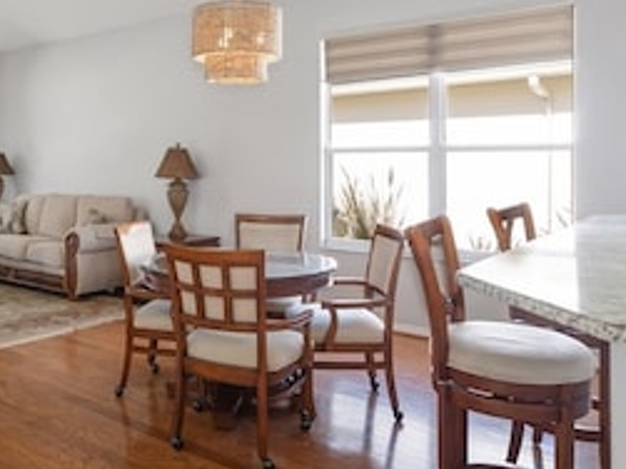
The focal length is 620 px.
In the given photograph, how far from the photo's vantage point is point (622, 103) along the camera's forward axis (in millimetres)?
4053

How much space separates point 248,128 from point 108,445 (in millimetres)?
3260

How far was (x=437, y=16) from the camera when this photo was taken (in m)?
4.51

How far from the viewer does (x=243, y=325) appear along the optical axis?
268cm

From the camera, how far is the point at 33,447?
273 cm

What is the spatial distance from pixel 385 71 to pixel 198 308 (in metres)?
2.79

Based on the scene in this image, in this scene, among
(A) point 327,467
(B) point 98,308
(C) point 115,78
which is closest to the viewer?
(A) point 327,467

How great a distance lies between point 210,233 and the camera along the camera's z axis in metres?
5.82

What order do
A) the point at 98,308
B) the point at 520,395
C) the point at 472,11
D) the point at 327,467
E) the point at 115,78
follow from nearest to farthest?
the point at 520,395, the point at 327,467, the point at 472,11, the point at 98,308, the point at 115,78

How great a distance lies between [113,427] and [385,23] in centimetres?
342

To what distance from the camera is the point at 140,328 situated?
3.22 m

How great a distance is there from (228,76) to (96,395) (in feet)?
6.11

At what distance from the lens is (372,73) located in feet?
15.9

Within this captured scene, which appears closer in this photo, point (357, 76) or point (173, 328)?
point (173, 328)

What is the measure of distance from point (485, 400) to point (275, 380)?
1.14 meters

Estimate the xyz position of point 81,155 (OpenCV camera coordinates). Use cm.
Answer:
(-269, -90, 667)

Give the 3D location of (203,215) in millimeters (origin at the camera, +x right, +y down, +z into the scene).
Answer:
(-1093, -197, 5838)

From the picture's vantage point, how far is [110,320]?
4858mm

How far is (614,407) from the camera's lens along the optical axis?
1420mm

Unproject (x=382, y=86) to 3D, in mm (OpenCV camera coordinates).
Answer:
(503, -1190, 4914)

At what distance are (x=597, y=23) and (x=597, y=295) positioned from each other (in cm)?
319

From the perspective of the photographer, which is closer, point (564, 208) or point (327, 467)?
point (327, 467)

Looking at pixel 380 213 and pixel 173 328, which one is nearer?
pixel 173 328
